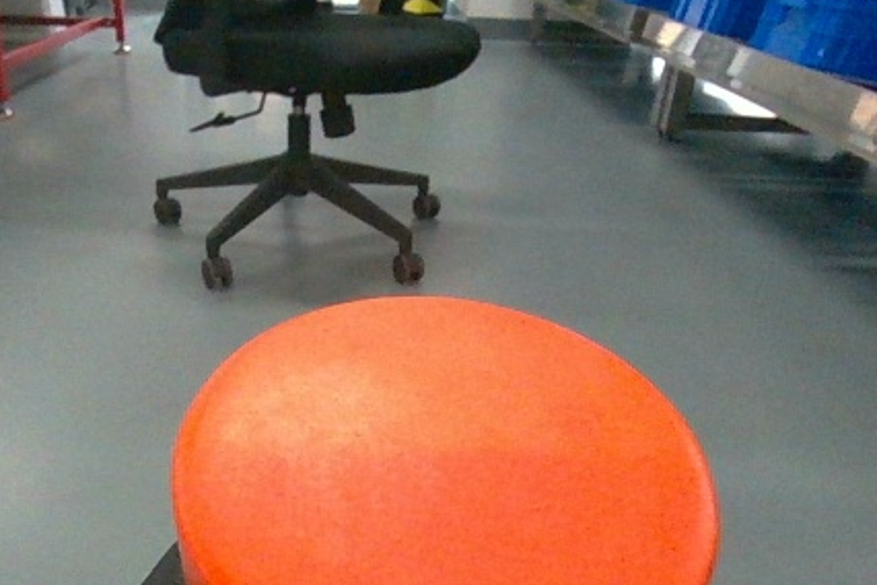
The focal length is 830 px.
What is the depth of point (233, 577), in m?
0.061
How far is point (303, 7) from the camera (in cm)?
171.8
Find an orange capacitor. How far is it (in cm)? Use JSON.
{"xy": [449, 553], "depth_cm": 6.1}
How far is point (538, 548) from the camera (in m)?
0.062
